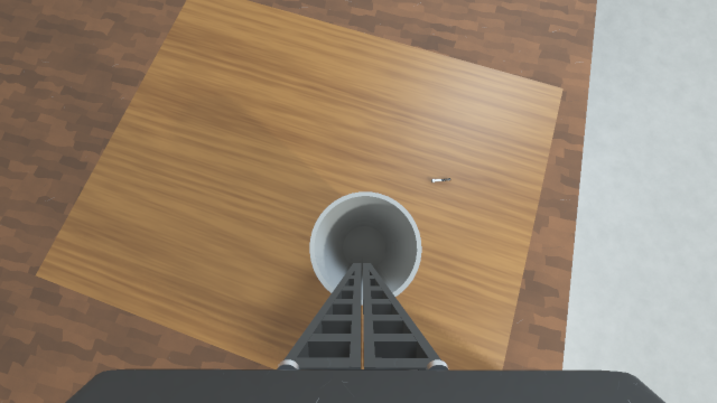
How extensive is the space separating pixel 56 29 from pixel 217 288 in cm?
40.9

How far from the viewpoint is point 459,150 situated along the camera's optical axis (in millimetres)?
296

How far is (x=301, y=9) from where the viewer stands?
13.21 inches

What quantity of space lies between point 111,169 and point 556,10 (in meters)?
0.584

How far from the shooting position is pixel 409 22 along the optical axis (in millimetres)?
329

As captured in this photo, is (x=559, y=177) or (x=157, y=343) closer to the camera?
(x=157, y=343)

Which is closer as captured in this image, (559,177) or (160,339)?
(160,339)

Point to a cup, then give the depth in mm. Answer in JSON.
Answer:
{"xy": [365, 241], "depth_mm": 274}

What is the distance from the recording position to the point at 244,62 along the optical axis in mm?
322

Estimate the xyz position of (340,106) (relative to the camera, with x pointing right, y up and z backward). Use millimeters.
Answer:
(-22, 114, -308)

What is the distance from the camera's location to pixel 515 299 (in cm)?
26.5

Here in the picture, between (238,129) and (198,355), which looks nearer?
(198,355)

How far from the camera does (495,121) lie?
11.88 inches

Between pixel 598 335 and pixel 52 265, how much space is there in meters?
1.427

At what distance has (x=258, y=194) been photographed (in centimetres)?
29.0

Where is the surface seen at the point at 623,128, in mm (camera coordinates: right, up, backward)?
(1111, 308, -1069)

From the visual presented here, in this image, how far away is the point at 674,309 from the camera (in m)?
0.935

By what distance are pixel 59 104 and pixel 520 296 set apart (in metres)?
0.582
